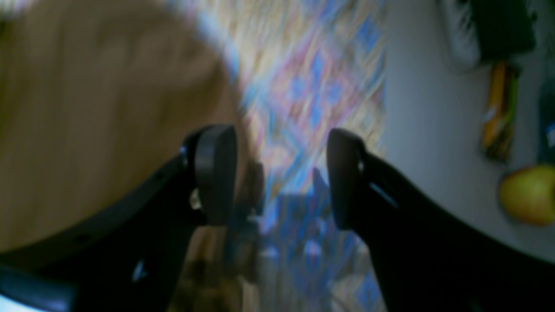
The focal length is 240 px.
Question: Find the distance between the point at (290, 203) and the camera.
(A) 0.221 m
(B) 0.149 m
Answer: A

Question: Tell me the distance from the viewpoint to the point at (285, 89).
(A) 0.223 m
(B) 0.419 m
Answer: A

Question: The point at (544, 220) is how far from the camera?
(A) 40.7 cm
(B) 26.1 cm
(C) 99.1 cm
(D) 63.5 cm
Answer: B

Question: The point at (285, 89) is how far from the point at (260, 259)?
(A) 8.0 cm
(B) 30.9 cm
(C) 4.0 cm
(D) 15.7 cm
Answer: D

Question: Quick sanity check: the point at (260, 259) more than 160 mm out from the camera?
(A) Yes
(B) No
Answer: A

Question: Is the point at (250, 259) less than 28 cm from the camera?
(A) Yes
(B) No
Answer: A

